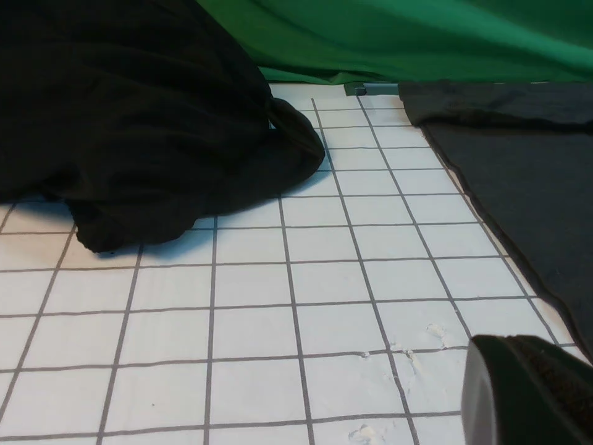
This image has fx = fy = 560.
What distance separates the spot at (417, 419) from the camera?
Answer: About 26.8cm.
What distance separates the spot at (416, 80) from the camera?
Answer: About 61.6cm.
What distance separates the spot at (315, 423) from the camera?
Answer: About 26.4cm.
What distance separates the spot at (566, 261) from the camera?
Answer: About 36.7cm.
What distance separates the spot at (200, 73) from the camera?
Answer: About 42.1cm.
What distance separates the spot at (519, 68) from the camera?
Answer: About 62.3cm.
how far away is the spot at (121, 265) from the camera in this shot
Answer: About 35.4cm.
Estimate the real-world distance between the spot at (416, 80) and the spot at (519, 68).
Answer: About 11.6cm.
